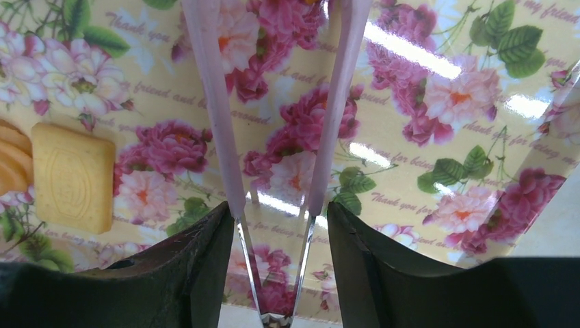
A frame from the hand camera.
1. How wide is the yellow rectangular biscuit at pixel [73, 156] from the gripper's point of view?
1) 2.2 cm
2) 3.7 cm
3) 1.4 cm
2
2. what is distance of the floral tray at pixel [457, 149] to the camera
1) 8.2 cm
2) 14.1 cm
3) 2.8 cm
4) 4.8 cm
2
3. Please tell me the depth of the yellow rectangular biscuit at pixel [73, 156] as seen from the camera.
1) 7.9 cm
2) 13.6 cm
2
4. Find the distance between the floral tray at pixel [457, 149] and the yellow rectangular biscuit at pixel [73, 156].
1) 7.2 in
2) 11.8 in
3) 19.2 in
1
